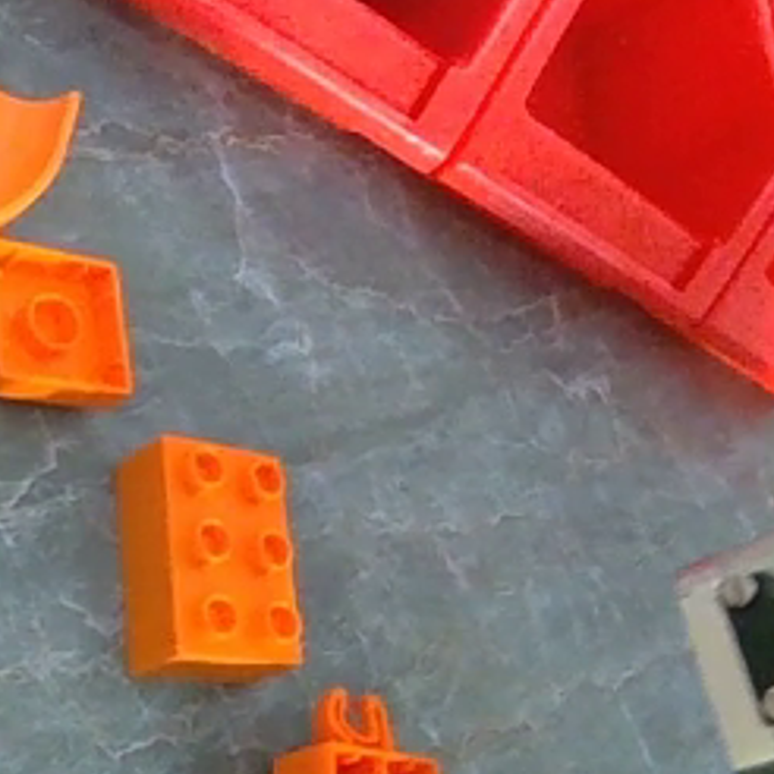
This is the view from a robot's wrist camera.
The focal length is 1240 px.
- To tow the six-stud orange brick at (206, 549) further from the centre of the photo, which side of it should the rope be tied to, left or right?
= left
- If this image were displayed mirrored, would the six-stud orange brick at (206, 549) show up on the right or left half?
= right
